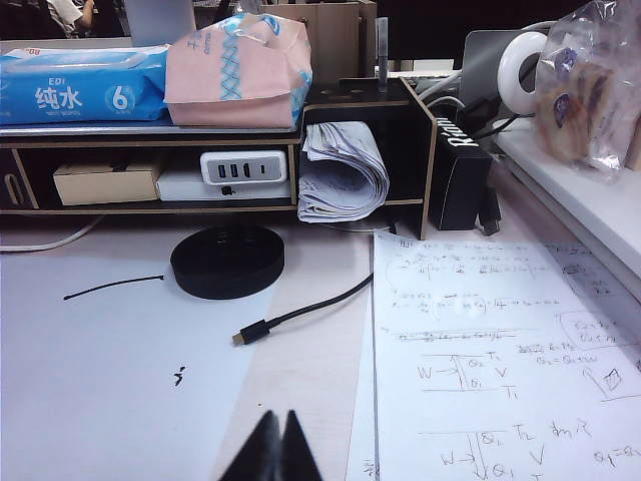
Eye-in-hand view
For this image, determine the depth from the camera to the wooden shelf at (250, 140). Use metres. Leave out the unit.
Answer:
0.401
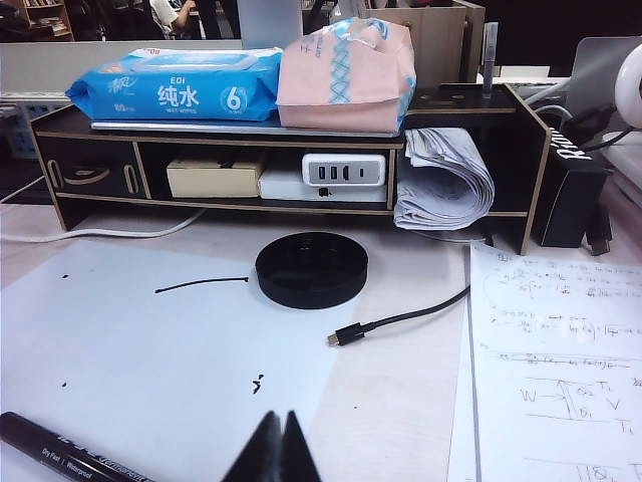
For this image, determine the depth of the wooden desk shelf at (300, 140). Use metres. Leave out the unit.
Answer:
0.411
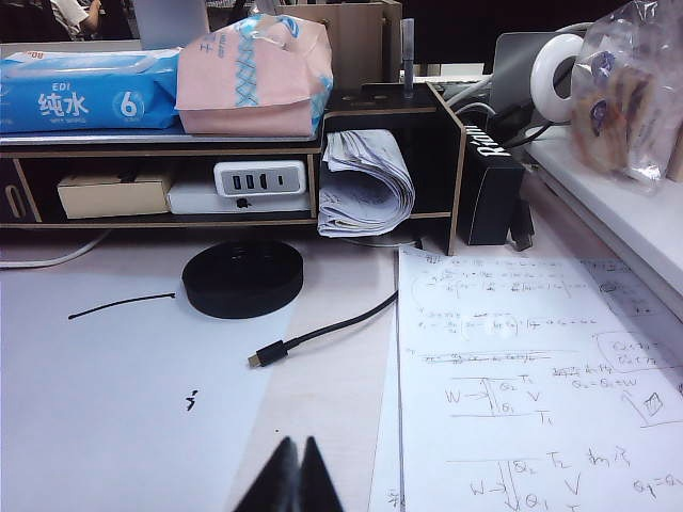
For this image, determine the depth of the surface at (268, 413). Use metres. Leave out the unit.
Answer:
0.297
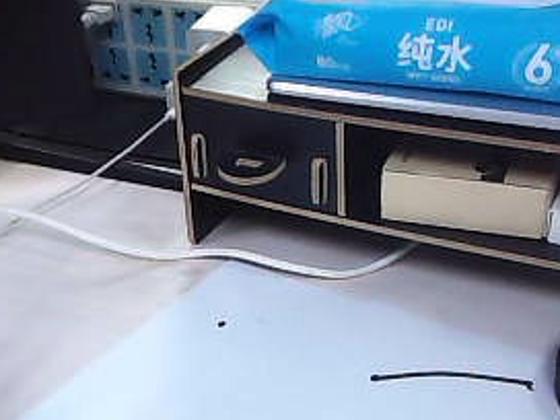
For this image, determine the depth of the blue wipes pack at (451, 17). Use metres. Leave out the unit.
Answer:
0.496
